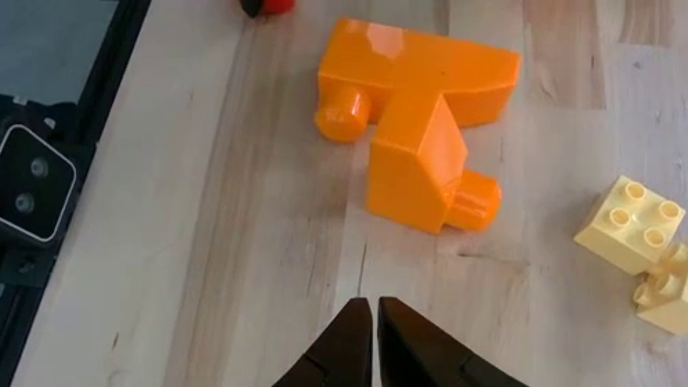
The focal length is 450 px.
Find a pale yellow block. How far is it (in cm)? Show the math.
Location: (627, 230)
Endpoints: (608, 261), (651, 192)
Apparent size = √((651 − 608)² + (261 − 192)²) = 81 px
Actual size ≈ 3.6 cm
Depth = focal length × actual size ÷ apparent size = 450 × 3.6 ÷ 81 = 20.0 cm
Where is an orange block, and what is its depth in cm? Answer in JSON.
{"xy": [383, 60], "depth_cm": 21.9}
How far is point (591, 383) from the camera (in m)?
0.194
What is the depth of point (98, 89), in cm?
25.8
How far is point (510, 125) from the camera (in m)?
0.241
